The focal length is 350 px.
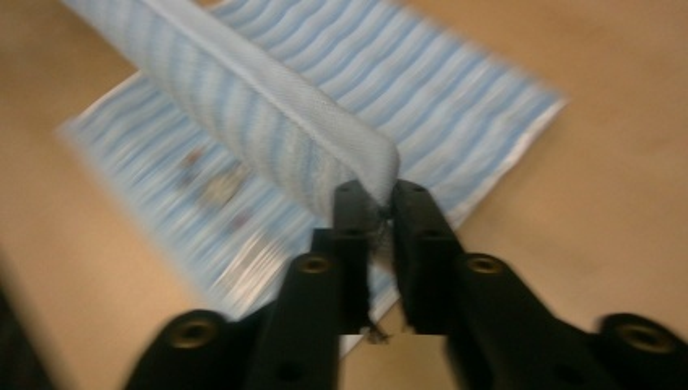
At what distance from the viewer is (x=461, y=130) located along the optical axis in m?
0.24

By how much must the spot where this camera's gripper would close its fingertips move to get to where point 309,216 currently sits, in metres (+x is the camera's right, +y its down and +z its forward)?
(-0.030, 0.005, 0.112)

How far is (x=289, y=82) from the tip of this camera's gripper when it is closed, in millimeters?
77

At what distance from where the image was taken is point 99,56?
0.941ft

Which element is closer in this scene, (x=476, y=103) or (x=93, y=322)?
(x=93, y=322)

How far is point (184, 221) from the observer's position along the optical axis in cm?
22.6

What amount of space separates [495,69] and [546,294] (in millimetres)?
164

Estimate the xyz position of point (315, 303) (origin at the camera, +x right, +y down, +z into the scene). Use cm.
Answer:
(-0.5, 1.9, 6.1)

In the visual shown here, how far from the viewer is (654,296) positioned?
0.20 meters

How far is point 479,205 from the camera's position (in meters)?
0.22

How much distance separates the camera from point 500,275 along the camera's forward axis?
0.07m

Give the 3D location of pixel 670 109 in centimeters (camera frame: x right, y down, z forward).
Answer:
(22.7, -6.0, 24.2)

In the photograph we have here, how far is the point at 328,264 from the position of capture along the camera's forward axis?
72mm

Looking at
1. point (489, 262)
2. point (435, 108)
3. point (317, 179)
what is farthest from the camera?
point (435, 108)

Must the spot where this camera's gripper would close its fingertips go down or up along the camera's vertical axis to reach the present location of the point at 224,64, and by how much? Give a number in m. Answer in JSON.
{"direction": "up", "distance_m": 0.069}

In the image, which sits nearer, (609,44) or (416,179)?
(416,179)

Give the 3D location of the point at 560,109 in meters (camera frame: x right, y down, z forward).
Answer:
(0.154, -0.061, 0.246)

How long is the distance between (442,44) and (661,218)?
186 millimetres

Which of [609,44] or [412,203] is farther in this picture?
[609,44]

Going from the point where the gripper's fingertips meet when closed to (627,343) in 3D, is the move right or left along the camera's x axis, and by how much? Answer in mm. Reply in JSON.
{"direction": "right", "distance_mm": 35}

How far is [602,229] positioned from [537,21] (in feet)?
0.57

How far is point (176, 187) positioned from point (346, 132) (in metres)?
0.15

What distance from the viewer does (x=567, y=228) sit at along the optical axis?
212mm

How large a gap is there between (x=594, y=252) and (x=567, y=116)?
97 mm

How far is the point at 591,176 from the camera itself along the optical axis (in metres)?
0.23

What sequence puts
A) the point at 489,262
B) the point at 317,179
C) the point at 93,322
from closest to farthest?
the point at 489,262 < the point at 317,179 < the point at 93,322

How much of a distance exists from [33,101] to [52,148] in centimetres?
5.2
